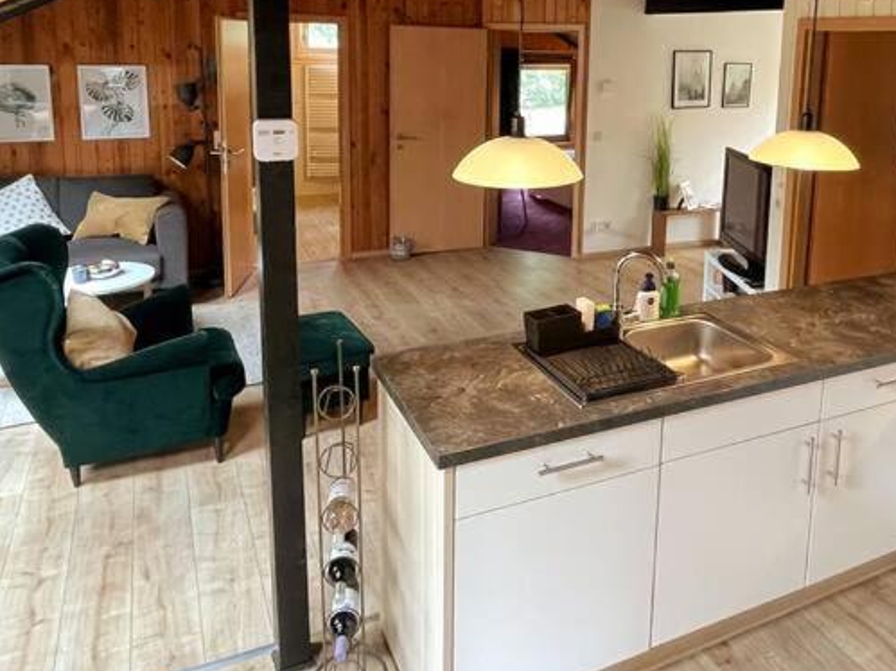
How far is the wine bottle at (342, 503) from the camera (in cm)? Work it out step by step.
Endpoints: (342, 476), (340, 537)
Physical size ≈ 17.9 cm
Size in pixels = √((342 - 340)² + (537 - 476)²) = 61 px
Focal length ≈ 860 px
Depth = focal length · physical size / size in pixels = 860 · 17.9 / 61 = 252.4 cm
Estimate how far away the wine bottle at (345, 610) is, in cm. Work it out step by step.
Endpoints: (350, 584), (341, 637)
Physical size ≈ 15.3 cm
Size in pixels = √((350 - 341)² + (637 - 584)²) = 54 px
Depth = focal length · physical size / size in pixels = 860 · 15.3 / 54 = 243.7 cm
